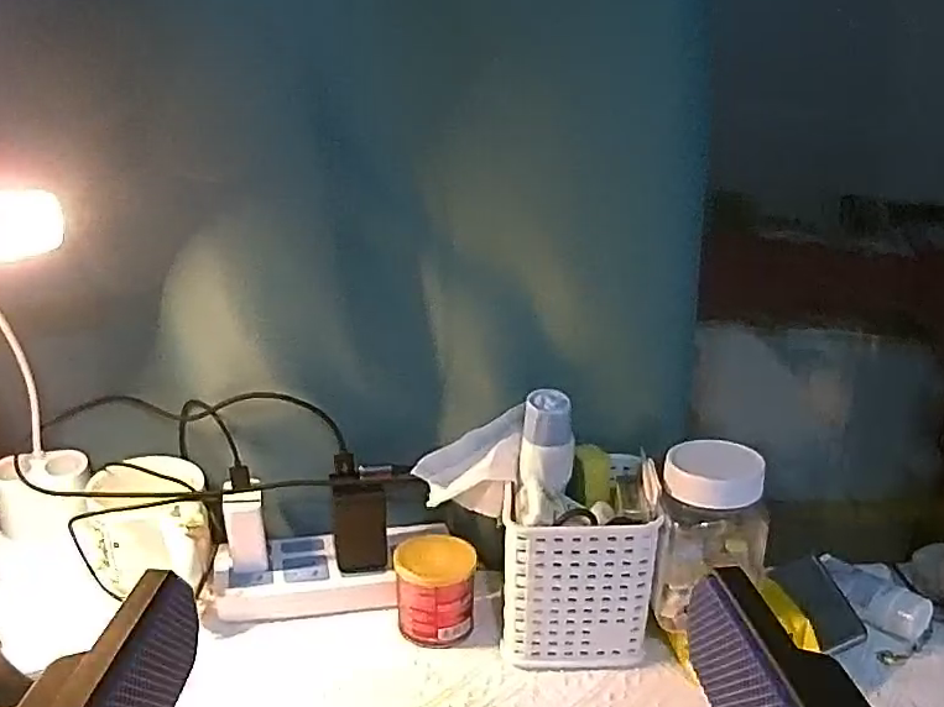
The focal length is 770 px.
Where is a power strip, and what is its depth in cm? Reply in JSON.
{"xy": [317, 570], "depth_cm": 55.4}
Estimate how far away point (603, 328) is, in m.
0.470
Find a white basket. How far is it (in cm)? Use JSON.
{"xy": [583, 588], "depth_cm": 46.5}
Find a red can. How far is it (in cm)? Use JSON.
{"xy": [437, 588], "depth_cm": 50.0}
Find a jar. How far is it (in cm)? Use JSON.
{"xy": [715, 520], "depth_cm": 44.2}
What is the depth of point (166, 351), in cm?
54.5
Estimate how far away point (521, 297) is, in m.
0.473
